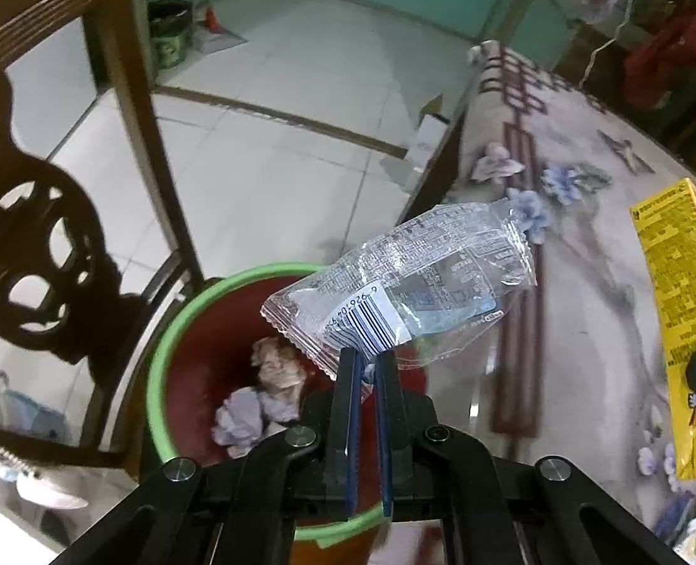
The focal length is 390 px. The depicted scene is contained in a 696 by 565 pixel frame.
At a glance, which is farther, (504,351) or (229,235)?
(229,235)

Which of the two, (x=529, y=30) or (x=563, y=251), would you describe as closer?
(x=563, y=251)

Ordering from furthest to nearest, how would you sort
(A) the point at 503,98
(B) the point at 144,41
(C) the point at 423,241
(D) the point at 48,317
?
(B) the point at 144,41 > (A) the point at 503,98 > (D) the point at 48,317 > (C) the point at 423,241

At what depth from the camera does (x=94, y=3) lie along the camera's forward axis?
0.21m

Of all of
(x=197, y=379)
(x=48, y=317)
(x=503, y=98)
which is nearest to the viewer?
(x=48, y=317)

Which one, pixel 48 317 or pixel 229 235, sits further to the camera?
pixel 229 235

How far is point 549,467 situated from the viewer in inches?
2.51

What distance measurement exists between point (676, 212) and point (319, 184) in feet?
3.93

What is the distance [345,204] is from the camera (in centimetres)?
124.0

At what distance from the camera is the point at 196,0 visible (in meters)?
1.44

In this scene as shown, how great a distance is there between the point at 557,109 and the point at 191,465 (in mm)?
600

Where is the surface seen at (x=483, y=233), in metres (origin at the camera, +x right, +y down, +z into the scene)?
(0.049, -0.018, 0.134)

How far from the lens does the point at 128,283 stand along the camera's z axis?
97.5cm

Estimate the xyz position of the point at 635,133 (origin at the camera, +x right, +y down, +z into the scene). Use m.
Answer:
(0.529, -0.267, 0.529)

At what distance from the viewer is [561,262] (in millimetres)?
323

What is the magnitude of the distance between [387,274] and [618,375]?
294mm

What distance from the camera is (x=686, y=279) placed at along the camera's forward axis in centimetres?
11.4

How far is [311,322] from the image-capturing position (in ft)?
0.41

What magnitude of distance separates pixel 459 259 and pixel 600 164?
453 mm

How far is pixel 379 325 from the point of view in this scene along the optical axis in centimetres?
11.9

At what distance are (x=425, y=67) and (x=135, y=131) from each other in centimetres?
183.8

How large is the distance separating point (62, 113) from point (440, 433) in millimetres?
1619

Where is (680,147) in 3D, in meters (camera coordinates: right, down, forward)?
(1.051, -0.407, 0.829)
